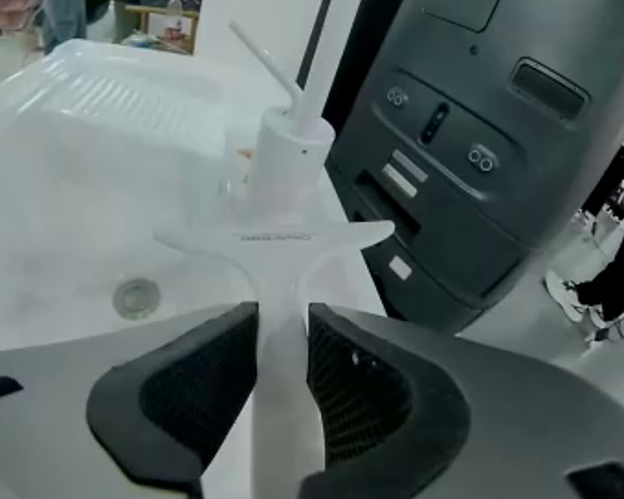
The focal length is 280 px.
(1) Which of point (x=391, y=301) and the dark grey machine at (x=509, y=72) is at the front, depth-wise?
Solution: dark grey machine at (x=509, y=72)
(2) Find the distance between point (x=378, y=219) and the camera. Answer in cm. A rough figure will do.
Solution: 65
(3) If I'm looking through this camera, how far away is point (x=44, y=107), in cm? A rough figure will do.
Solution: 26
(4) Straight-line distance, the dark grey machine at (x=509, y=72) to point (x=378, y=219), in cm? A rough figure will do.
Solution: 40
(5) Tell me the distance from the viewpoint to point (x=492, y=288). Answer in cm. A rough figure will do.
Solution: 53
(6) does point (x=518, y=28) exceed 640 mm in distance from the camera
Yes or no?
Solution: No
